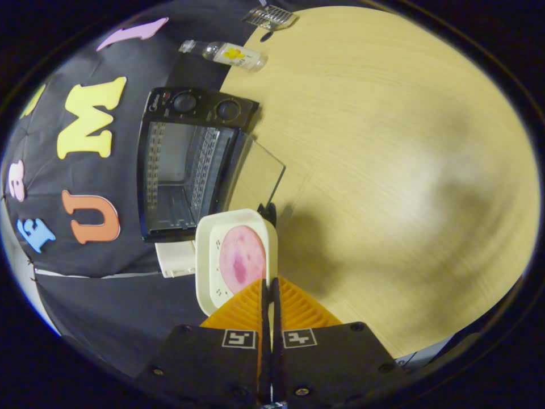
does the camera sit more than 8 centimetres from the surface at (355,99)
yes
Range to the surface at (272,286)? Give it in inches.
4.8 inches
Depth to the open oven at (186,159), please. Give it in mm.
482 millimetres
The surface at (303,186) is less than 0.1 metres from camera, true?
no
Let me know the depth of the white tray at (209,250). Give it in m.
0.233 metres
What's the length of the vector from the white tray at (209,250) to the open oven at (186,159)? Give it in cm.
37.5 centimetres
